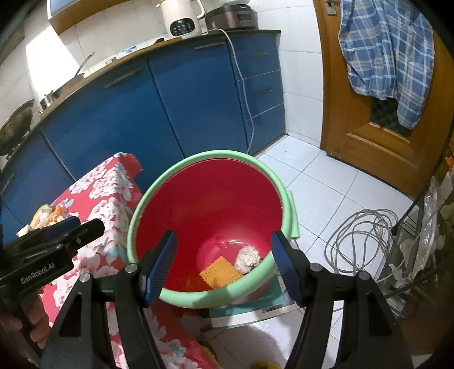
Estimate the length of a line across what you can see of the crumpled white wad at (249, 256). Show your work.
Physical size ≈ 6.6 cm
Opposite edges: (236, 270), (257, 249)
Size in pixels = √((257 - 236)² + (270 - 249)²) = 30 px
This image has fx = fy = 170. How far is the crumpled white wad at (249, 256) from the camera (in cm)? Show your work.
Distance = focal length × physical size / size in pixels = 170 × 6.6 / 30 = 37.4 cm
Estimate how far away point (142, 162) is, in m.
0.668
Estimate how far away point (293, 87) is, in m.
0.915
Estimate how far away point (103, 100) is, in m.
0.445
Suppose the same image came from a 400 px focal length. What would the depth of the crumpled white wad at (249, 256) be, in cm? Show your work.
Distance = focal length × physical size / size in pixels = 400 × 6.6 / 30 = 88.0 cm
